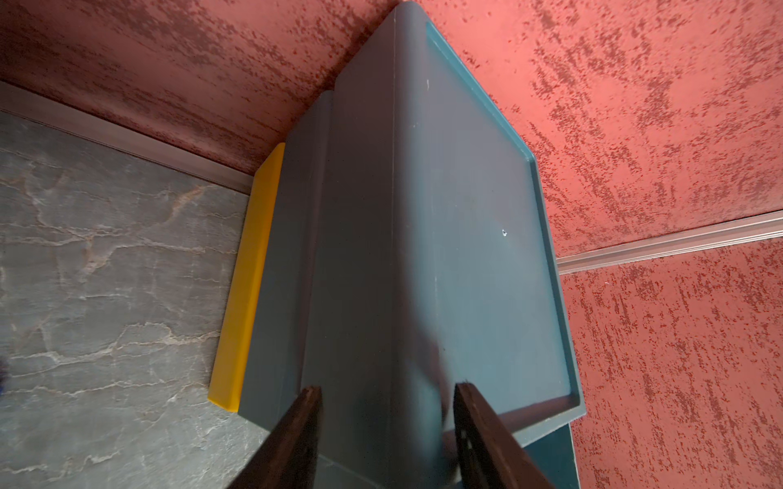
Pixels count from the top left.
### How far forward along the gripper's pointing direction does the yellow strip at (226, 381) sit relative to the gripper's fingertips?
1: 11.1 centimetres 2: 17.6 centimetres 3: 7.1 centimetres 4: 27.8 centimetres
3

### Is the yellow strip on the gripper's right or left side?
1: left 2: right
1

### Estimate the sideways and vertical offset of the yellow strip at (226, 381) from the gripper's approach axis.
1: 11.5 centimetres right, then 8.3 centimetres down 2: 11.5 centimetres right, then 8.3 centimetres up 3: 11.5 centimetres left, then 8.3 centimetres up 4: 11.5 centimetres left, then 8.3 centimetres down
4

